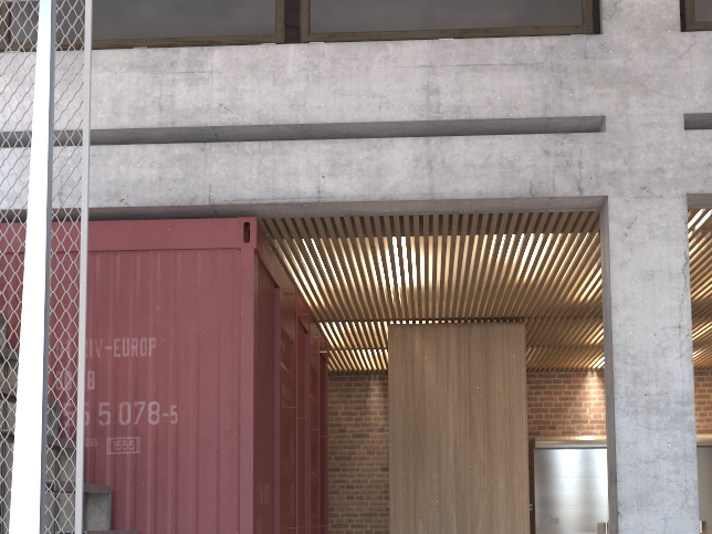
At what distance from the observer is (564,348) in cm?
1244

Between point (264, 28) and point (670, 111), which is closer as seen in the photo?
point (670, 111)

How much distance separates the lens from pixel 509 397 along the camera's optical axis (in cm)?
1024

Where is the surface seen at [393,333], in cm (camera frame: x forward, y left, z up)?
(1052, -40, -72)

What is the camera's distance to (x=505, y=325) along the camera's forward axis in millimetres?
10451

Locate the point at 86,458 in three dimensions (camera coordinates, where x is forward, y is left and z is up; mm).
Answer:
(6606, 1852, -1307)

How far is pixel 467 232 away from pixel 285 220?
1438 millimetres

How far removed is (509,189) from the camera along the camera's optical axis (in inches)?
265

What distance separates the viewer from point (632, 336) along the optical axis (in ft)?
21.0

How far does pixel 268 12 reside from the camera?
731cm

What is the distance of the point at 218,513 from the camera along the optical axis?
21.1 feet

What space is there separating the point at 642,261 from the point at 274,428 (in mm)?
3070

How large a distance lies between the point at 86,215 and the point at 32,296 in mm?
3183

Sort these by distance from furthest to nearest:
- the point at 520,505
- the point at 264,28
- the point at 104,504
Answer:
the point at 520,505 → the point at 264,28 → the point at 104,504

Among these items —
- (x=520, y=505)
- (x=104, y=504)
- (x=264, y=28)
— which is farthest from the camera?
(x=520, y=505)

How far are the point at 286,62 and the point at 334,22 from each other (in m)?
0.47

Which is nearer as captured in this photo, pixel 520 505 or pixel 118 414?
pixel 118 414

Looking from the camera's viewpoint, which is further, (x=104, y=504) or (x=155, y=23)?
(x=155, y=23)

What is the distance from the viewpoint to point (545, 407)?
14103 millimetres

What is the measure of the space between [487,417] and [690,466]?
13.5 feet

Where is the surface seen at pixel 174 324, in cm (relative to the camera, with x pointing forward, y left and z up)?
(681, 126, -40)

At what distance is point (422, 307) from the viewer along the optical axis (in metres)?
10.8

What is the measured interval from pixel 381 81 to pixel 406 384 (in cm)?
420
